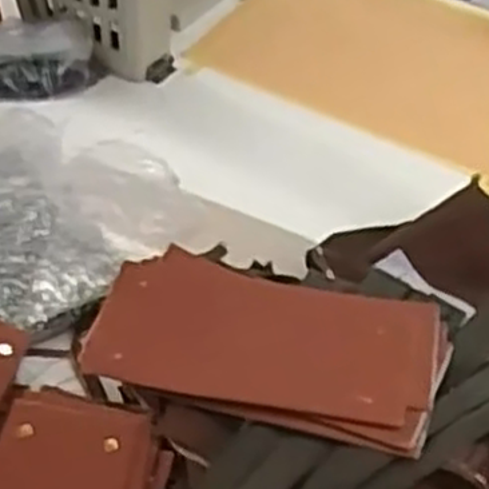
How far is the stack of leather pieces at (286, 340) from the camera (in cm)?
79.2
